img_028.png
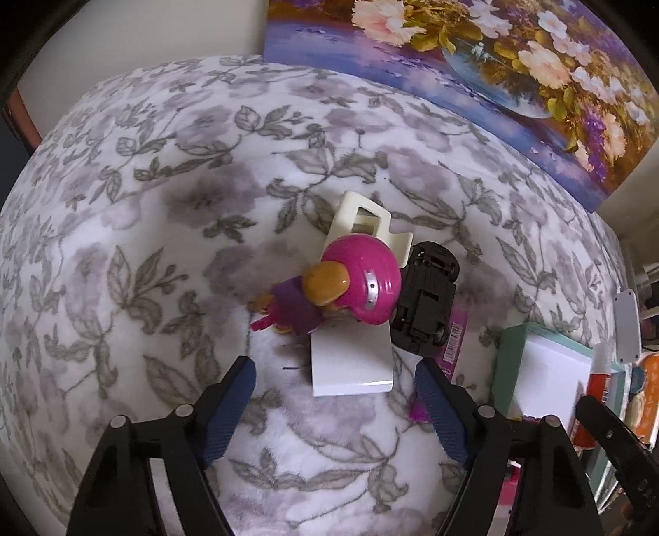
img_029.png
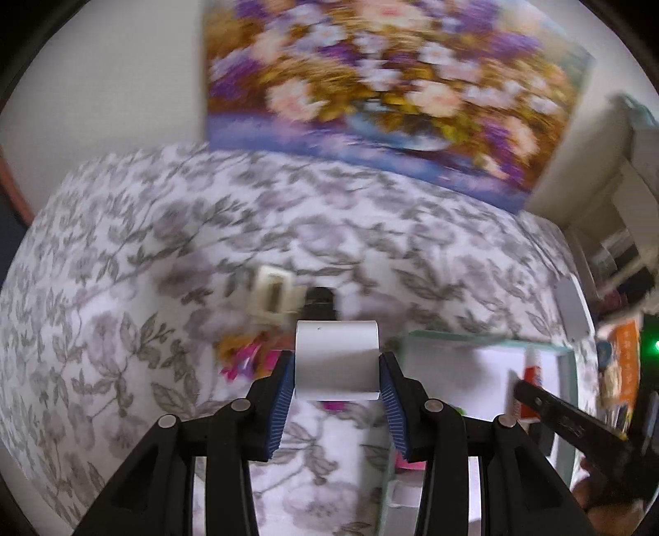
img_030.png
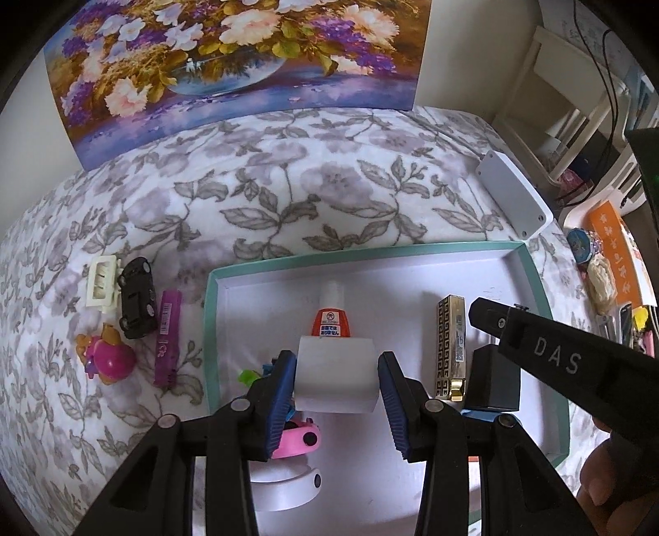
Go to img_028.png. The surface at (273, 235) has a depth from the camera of 16.3 cm.
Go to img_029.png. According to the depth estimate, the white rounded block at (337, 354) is 11.8 cm from the camera.
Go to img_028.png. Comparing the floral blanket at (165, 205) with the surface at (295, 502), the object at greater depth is the floral blanket at (165, 205).
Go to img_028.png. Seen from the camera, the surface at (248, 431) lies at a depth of 12.7 cm.
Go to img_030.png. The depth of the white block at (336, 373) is 11.6 cm.
